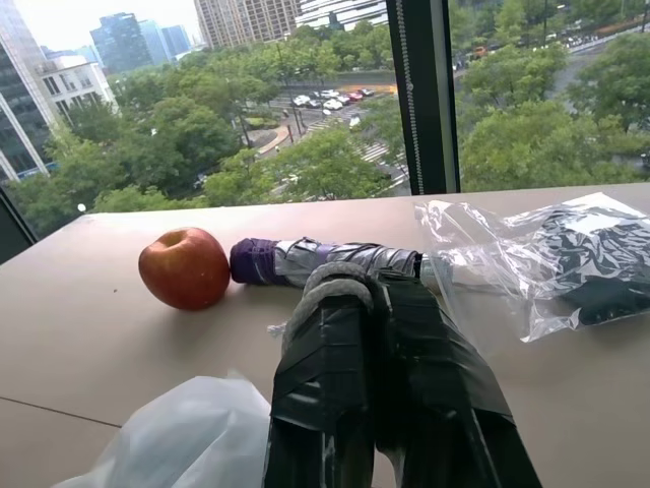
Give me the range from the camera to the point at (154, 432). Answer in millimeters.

221 millimeters

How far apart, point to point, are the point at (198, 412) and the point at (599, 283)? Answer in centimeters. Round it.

27 centimeters

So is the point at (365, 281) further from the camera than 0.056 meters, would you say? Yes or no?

yes

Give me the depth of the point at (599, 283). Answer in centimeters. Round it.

27 centimeters

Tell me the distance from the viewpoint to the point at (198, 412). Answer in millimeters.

228 millimeters

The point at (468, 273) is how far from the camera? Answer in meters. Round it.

0.31 meters

